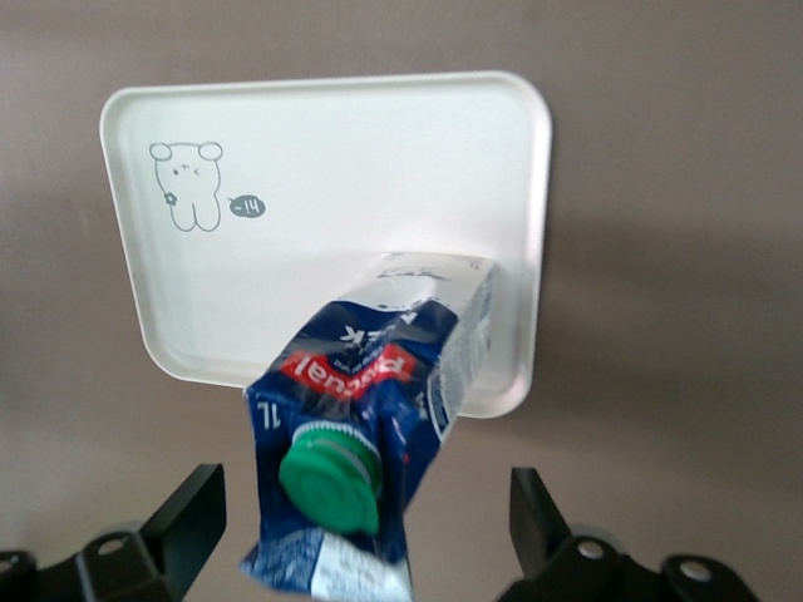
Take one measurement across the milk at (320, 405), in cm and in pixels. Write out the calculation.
Actual span ~ 6.8 cm
Edge pixels: (251, 384), (442, 443)
Span in pixels = sqrt((442 - 251)**2 + (443 - 384)**2) = 200 px
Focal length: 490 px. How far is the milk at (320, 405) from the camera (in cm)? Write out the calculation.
Distance = focal length * actual span / span in pixels = 490 * 6.8 / 200 = 16.7 cm
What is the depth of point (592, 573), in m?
0.096
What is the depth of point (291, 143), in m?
0.320
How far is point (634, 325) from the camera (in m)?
0.304
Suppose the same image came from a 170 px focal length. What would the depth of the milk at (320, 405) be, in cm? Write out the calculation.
Distance = focal length * actual span / span in pixels = 170 * 6.8 / 200 = 5.8 cm
